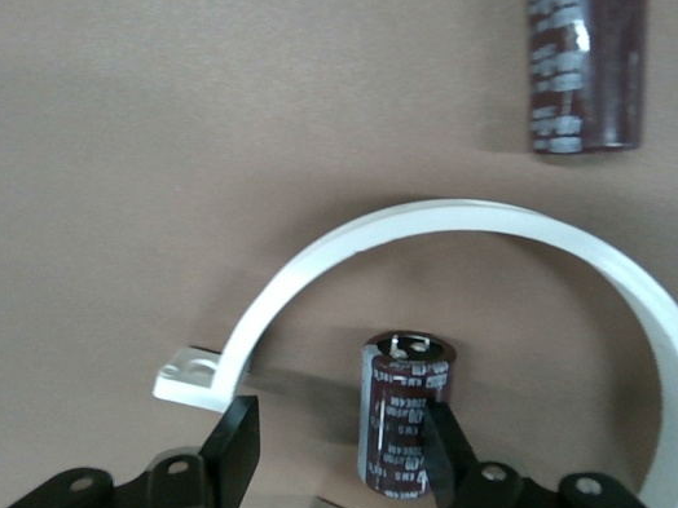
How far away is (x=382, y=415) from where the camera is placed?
0.505 ft

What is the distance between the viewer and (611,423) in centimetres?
17.3

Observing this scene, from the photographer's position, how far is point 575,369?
170 mm

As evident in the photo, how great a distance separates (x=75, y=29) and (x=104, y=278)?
0.276ft

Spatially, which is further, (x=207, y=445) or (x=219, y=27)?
(x=219, y=27)

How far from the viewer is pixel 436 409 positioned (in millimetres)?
148

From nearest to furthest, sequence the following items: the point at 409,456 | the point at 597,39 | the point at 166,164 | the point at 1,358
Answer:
1. the point at 597,39
2. the point at 409,456
3. the point at 166,164
4. the point at 1,358

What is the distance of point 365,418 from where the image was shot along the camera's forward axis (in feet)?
0.530

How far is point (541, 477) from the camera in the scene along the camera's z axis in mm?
181

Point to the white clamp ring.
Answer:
(471, 226)

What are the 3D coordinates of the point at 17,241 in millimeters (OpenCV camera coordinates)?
(-115, -5, 186)

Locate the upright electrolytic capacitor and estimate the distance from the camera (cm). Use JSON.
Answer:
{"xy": [404, 415], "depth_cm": 15.2}

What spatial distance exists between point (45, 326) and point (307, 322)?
9.8cm

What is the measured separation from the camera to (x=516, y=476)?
0.113m

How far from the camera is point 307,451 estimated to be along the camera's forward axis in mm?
190

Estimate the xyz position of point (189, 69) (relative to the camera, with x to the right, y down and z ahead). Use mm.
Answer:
(-48, -60, 165)

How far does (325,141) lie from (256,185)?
2.8cm

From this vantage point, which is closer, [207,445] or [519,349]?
[207,445]

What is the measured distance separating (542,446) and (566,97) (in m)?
0.123
